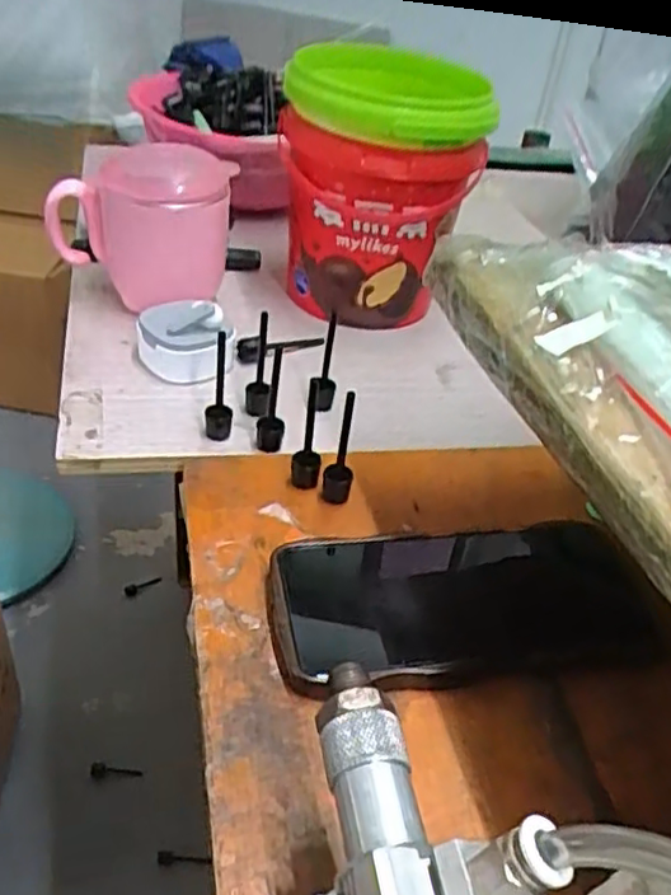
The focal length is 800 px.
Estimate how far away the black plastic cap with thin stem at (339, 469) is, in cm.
39.1
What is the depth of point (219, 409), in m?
0.421
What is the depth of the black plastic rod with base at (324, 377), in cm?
46.2
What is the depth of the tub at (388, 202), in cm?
54.1
